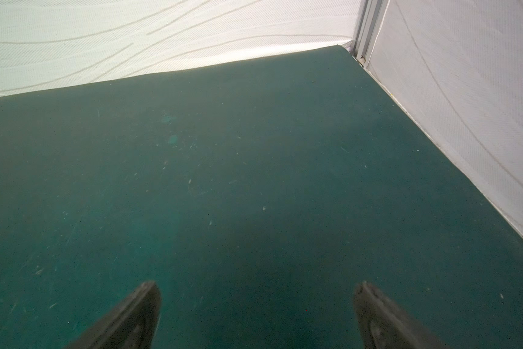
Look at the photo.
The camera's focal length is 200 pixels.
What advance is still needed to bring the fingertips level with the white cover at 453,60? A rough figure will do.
Around 21 cm to go.
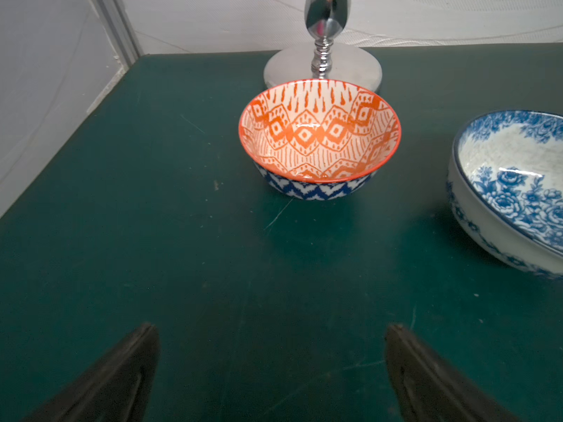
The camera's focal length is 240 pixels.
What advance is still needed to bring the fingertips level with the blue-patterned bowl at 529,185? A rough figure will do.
Around 11 cm to go.
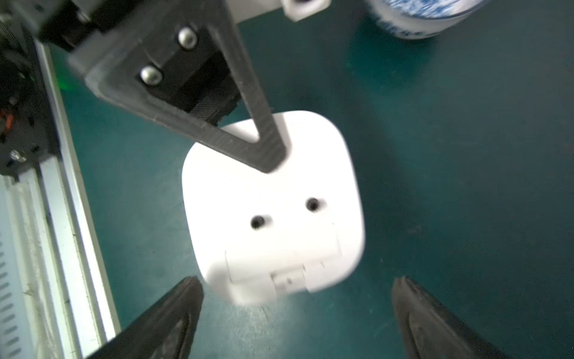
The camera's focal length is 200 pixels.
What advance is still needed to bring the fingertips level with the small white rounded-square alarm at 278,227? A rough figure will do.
Around 2 cm to go.
